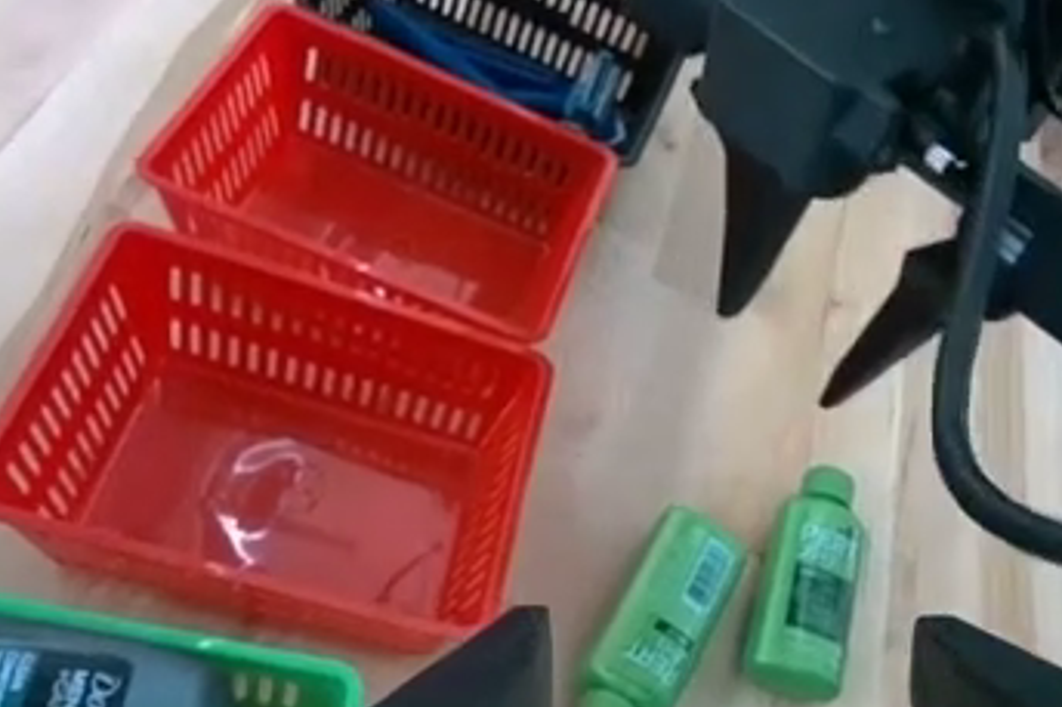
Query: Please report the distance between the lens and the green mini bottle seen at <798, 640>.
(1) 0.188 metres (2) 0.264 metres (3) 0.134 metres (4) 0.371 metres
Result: 4
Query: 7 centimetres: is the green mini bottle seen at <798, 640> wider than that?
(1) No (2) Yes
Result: 1
